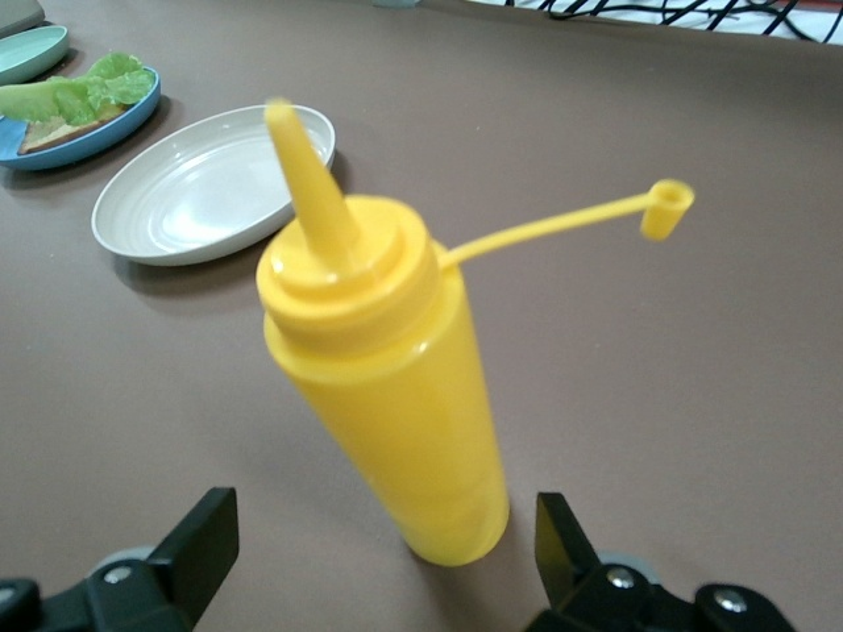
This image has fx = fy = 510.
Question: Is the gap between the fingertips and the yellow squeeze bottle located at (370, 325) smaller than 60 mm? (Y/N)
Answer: N

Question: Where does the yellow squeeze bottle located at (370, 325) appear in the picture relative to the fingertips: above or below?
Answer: above

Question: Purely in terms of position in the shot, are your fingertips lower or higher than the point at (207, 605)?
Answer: higher

